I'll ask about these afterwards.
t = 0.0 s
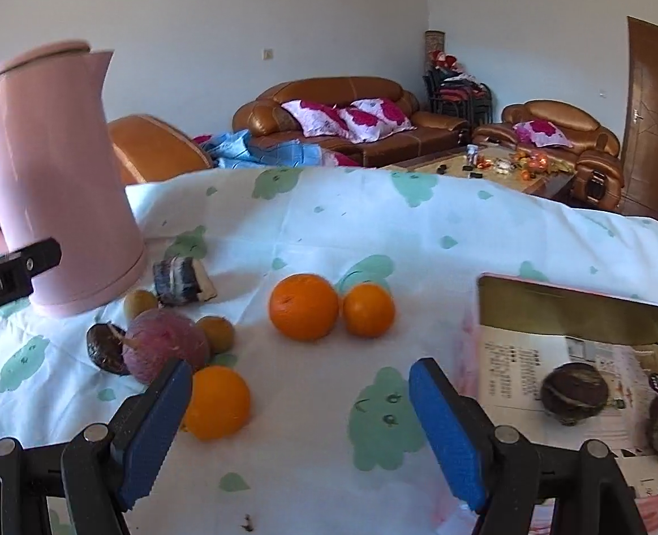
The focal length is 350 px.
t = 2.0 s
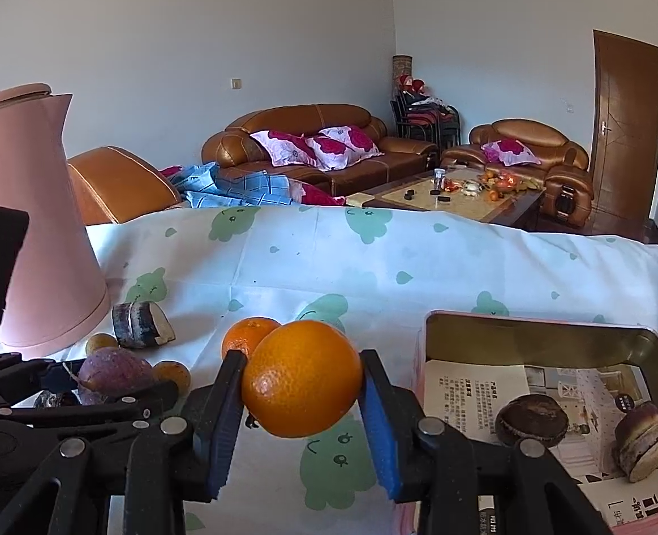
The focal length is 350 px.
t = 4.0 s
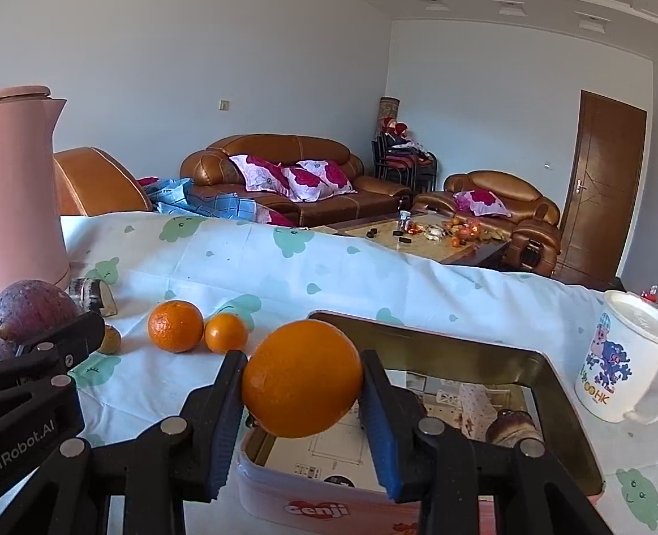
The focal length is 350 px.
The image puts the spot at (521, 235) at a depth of 9.4ft.
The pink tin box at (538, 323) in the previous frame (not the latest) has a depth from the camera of 0.7ft.
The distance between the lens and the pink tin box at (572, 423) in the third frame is 0.6ft.
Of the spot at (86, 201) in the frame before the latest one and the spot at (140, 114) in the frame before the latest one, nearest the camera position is the spot at (86, 201) in the frame before the latest one.
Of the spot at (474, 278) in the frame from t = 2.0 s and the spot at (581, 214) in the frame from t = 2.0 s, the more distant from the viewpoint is the spot at (581, 214) in the frame from t = 2.0 s.
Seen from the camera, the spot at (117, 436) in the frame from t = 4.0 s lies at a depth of 0.6ft.
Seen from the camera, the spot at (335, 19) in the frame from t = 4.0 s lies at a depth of 10.7ft.
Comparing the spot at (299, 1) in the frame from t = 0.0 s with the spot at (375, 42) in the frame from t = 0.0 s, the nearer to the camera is the spot at (299, 1) in the frame from t = 0.0 s.
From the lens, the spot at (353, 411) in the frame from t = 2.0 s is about 0.7ft away.
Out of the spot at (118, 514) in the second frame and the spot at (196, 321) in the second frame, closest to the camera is the spot at (118, 514) in the second frame.
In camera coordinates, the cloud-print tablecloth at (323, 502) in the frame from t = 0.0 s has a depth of 0.4ft.
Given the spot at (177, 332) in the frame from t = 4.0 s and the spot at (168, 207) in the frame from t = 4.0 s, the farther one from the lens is the spot at (168, 207) in the frame from t = 4.0 s.
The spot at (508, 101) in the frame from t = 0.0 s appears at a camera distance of 11.3ft.
